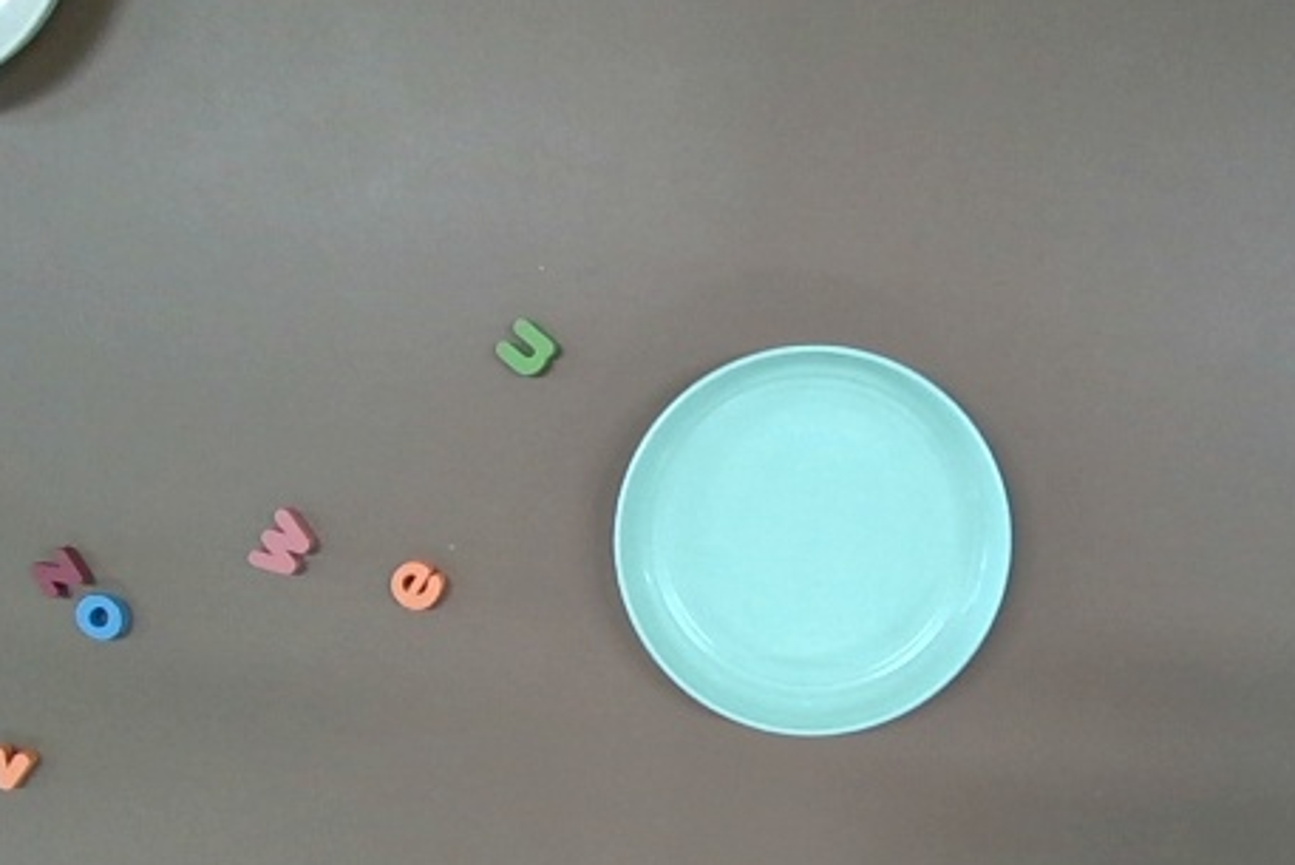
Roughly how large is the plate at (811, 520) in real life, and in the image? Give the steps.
True size ≈ 19.7 cm
Opposite edges: (616, 541), (1010, 541)
Size in the image = 1010 - 616 = 394 px
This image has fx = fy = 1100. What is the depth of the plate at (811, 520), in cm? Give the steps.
Distance = focal length · true size / size in the image = 1100 · 19.7 / 394 = 55.0 cm
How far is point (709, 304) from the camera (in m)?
0.551
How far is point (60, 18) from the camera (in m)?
0.536
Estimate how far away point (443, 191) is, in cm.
54.5
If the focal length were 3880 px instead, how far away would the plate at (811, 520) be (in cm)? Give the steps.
Distance = focal length · true size / size in the image = 3880 · 19.7 / 394 = 194.0 cm
